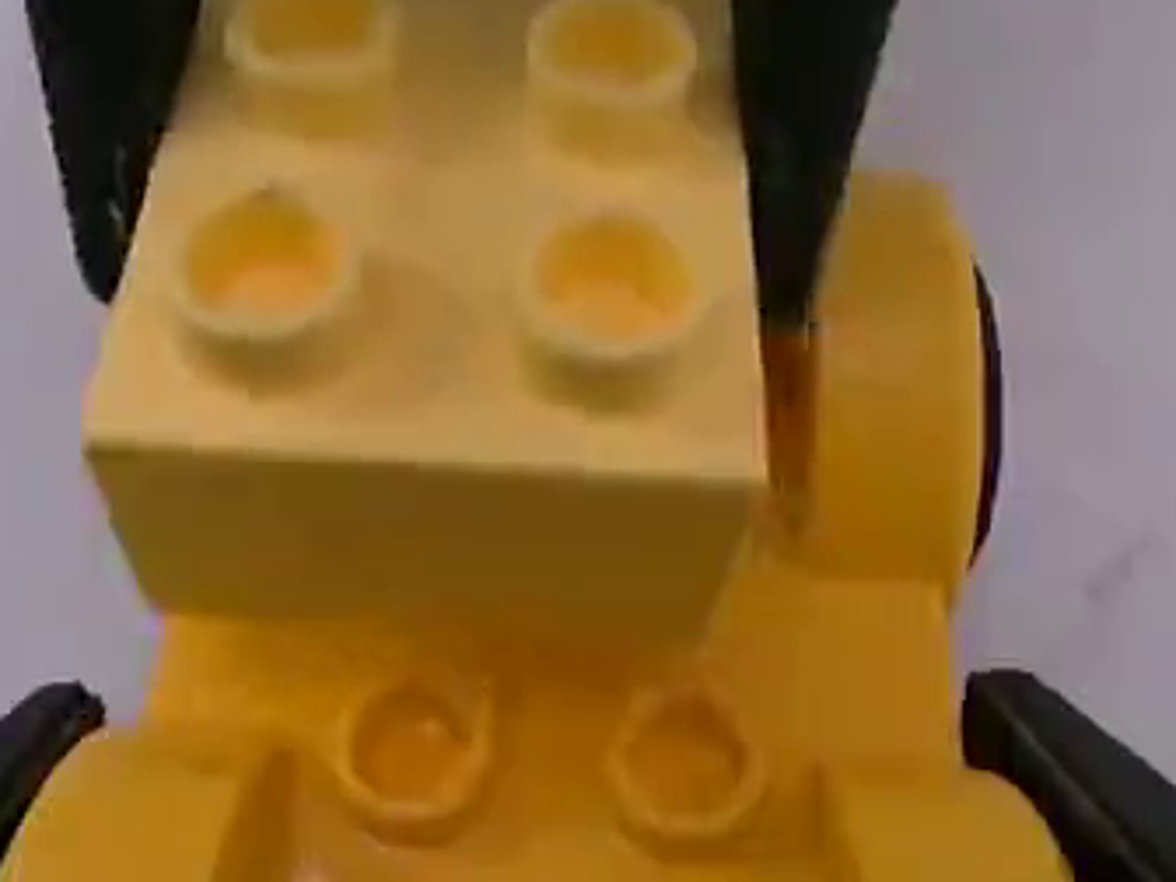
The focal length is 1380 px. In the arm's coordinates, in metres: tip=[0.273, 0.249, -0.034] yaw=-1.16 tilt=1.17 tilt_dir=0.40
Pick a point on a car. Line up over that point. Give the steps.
Car: at (551, 715)
Spot straight below the gripper: (542, 757)
Error right in the image ≈ 0.001 m
Error up in the image ≈ -0.001 m
Image right, in the arm's axes = (cos(yaw), sin(yaw)) = (cos(-1.16), sin(-1.16)) = (0.399, -0.917)
Image up, in the arm's axes = (-sin(yaw), cos(yaw)) = (0.917, 0.399)
Move = error right × image right + error up × image up = 0.001 × (0.399, -0.917) + (-0.001) × (0.917, 0.399) = (-0.001, -0.001) m
New position = tip + move = (0.273, 0.249) + (-0.001, -0.001) = (0.272, 0.248) m
Distance to move = √((-0.001)² + (-0.001)²) = 0.001 m
Lined up already (within 0.02 m)? 0.001 < 0.02, so yes
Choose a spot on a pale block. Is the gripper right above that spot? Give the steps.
Pale block: at (446, 187)
Spot straight below the gripper: (542, 757)
Error right in the image ≈ -0.005 m
Error up in the image ≈ 0.015 m
Image right, in the arm's axes = (cos(yaw), sin(yaw)) = (cos(-1.16), sin(-1.16)) = (0.399, -0.917)
Image up, in the arm's axes = (-sin(yaw), cos(yaw)) = (0.917, 0.399)
Move = error right × image right + error up × image up = -0.005 × (0.399, -0.917) + 0.015 × (0.917, 0.399) = (0.012, 0.011) m
New position = tip + move = (0.273, 0.249) + (0.012, 0.011) = (0.285, 0.260) m
Distance to move = √(0.012² + 0.011²) = 0.016 m
Lined up (within 0.02 m)? 0.016 < 0.02, so yes
